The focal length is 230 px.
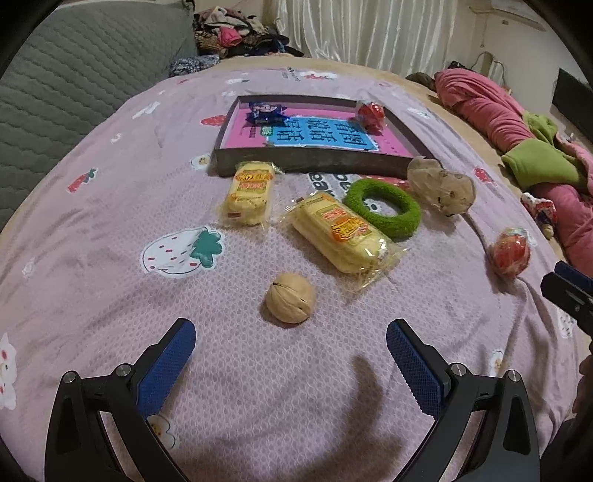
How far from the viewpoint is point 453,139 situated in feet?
1.337

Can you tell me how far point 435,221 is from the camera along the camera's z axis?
213 millimetres

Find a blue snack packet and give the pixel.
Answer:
(265, 111)

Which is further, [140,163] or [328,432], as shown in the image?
[140,163]

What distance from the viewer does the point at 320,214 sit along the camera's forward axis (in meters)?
0.174

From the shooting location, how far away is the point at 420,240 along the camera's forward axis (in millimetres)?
194

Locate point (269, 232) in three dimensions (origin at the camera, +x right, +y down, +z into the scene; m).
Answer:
(-0.020, -0.019, 0.197)

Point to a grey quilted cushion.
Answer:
(74, 74)

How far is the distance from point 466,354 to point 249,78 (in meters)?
0.784

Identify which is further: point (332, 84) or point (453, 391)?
point (332, 84)

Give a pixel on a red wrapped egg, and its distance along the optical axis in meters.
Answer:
(371, 113), 0.319 meters

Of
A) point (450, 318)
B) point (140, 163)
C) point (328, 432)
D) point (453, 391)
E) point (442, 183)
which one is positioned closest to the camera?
point (453, 391)

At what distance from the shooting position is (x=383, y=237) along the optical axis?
0.168 meters

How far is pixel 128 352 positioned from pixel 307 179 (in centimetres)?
24.6

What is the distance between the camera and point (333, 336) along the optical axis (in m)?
0.142

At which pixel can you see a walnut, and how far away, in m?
(290,303), 0.140 m

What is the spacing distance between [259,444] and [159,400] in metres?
0.068

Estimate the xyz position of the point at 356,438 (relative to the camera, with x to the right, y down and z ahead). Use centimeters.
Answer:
(3.7, 10.7, 9.7)

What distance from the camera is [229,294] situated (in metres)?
0.157

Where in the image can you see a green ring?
(384, 208)

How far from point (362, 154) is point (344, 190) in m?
0.055

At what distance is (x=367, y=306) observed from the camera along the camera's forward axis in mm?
155

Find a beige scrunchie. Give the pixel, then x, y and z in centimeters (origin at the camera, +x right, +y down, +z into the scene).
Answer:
[441,185], at (15.3, -7.0, 19.2)
